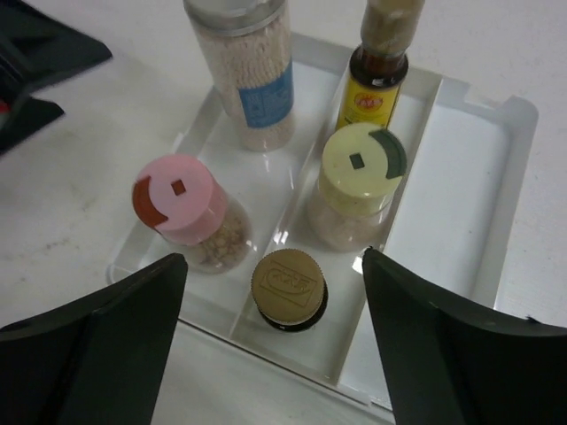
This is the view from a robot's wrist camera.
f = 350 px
Q: How much further along its pointing direction must the tool tip go to reach the level of the yellow-capped bottle @ (359,177)? Measure in mm. Return JSON.
A: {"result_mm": 58}
Q: What's the sideways correction so the jaws line up with the yellow-capped bottle @ (359,177)? Measure in mm. Return JSON. Positive means right.
A: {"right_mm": 46}
Q: The white tray @ (518,116), left or right of the fingertips, and how much? Measure in mm. Return JSON. Use signs: + is right.
A: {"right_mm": 206}
Q: How far forward, along the gripper's axis, is the silver-capped bottle @ (249,80) from the tips of the jaws? Measure in mm. Return JSON.
A: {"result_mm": 130}
Q: Is the pink-capped bottle @ (190,208) left or right of the robot hand? Return JSON.
A: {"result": "left"}
